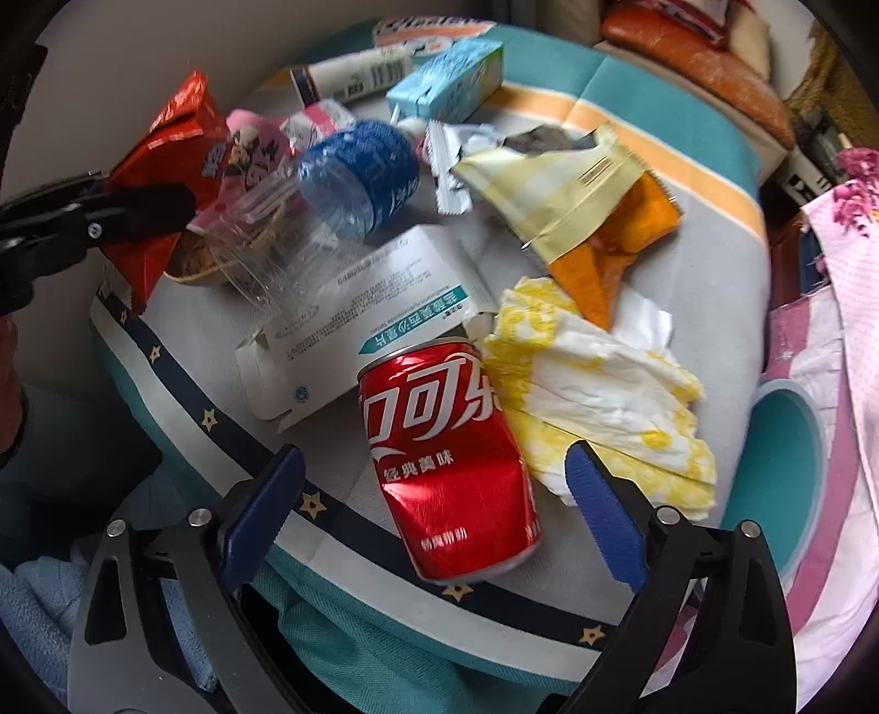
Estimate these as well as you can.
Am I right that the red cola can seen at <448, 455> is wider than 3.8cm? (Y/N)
Y

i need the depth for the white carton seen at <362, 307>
16.2cm

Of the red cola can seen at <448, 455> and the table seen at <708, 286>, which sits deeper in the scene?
the table

